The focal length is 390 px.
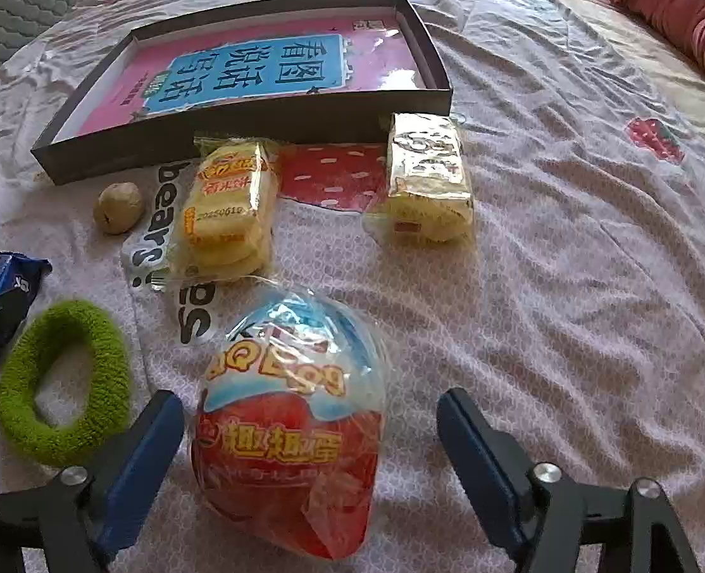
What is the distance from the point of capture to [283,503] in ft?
0.26

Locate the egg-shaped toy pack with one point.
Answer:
(294, 418)

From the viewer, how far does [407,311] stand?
15.0 cm

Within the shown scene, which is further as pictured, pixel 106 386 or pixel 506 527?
pixel 106 386

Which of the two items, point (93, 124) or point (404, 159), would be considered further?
point (93, 124)

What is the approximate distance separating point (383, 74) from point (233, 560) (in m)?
0.31

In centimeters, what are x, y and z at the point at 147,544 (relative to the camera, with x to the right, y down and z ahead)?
(-6.8, 8.9, 9.8)

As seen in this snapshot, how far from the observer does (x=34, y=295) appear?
16.8cm

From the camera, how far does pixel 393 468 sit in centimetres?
11.7

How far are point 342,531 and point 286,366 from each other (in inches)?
1.76

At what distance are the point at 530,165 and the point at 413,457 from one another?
17.7 centimetres

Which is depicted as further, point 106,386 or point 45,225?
point 45,225

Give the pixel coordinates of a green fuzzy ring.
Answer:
[63, 377]

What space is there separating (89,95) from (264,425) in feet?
1.18

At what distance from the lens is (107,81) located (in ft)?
0.95

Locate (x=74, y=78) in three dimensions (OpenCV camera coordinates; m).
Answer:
(-0.325, -0.255, 0.328)

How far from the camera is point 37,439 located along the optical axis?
102mm

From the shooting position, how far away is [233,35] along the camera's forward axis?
1.090 ft

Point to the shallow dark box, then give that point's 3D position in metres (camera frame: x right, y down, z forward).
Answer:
(252,119), at (-0.058, -0.100, 0.212)

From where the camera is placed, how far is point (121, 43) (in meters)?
0.31
